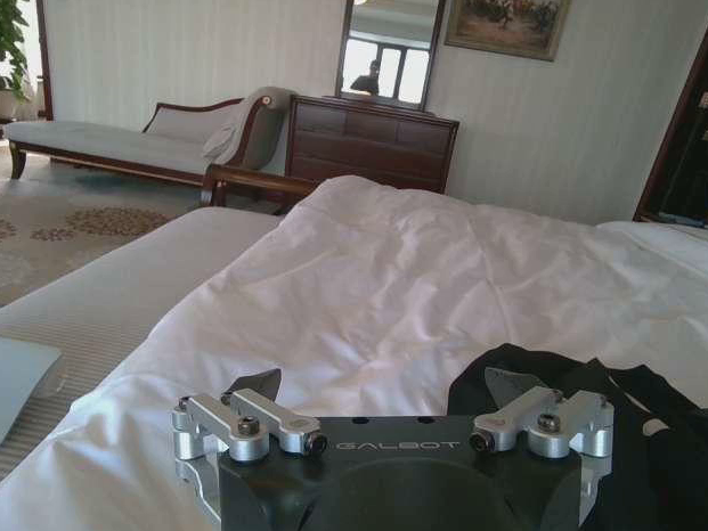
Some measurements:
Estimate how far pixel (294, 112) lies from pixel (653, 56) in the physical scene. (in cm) 255
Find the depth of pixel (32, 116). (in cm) 425
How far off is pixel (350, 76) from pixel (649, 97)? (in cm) 218
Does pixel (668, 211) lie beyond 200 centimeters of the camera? Yes
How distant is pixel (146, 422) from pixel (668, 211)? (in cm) 381
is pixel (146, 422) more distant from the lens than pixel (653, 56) No
